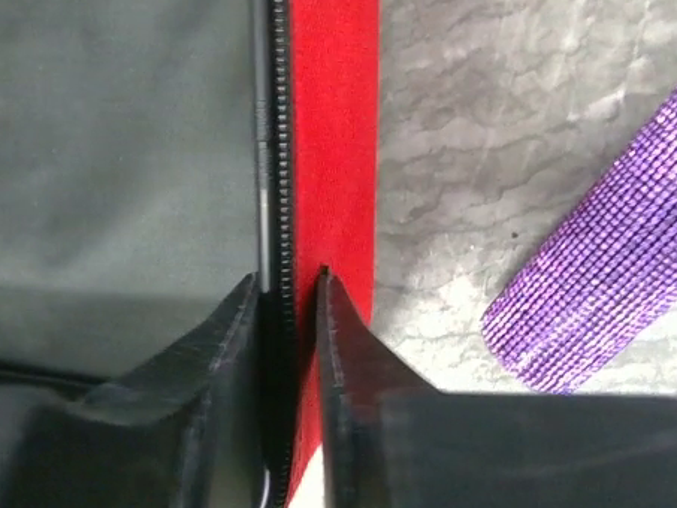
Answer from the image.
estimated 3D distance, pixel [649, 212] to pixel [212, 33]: 13.9 centimetres
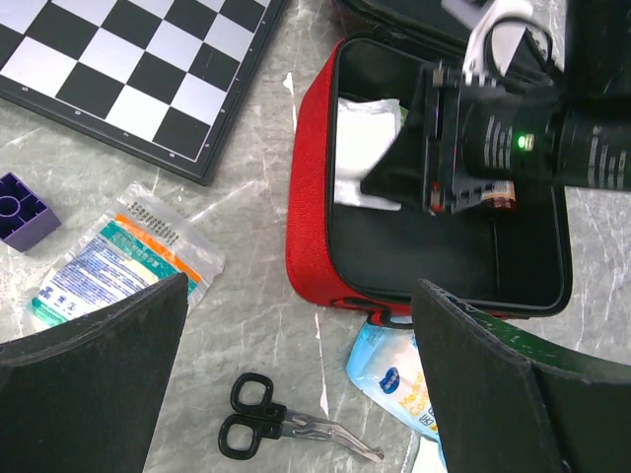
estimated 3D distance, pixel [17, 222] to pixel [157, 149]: 10.5 centimetres
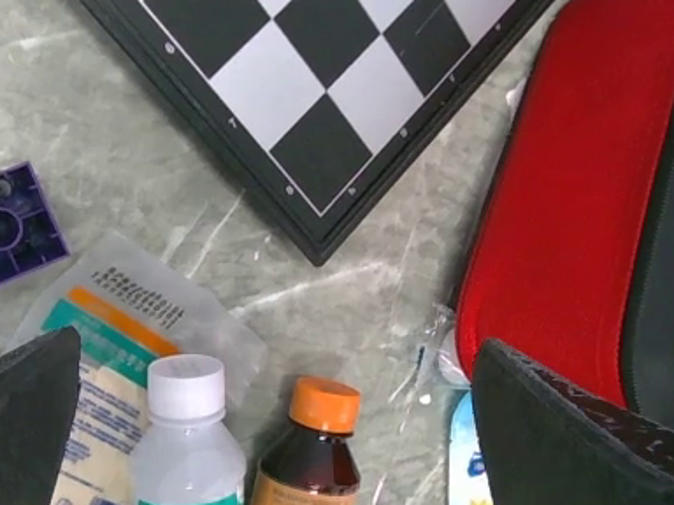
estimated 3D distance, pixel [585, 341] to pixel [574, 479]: 18.5 centimetres
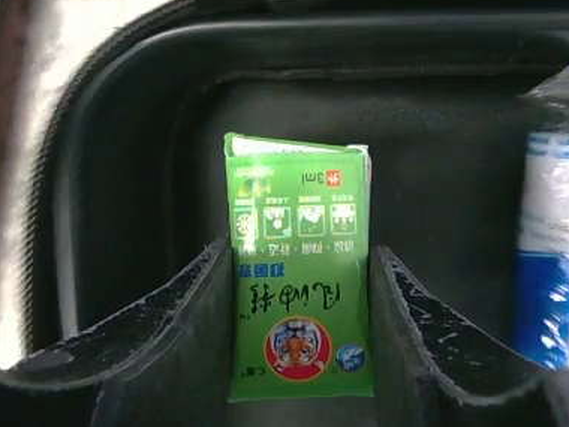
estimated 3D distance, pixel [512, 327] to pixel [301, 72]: 10.7 centimetres
